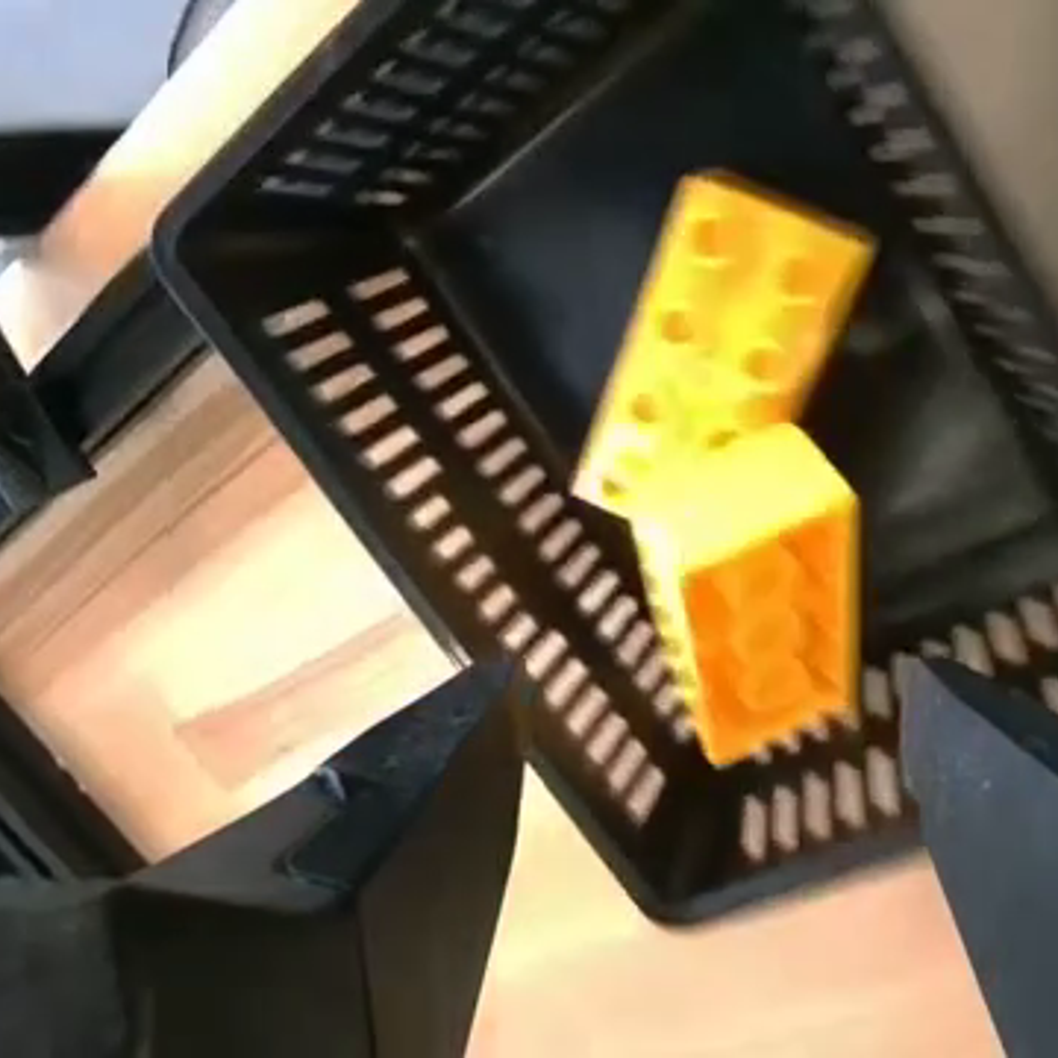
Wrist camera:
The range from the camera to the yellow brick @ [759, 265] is 161 millimeters.
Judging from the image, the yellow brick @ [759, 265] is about 48 millimeters long.
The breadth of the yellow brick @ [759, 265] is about 34 millimeters.
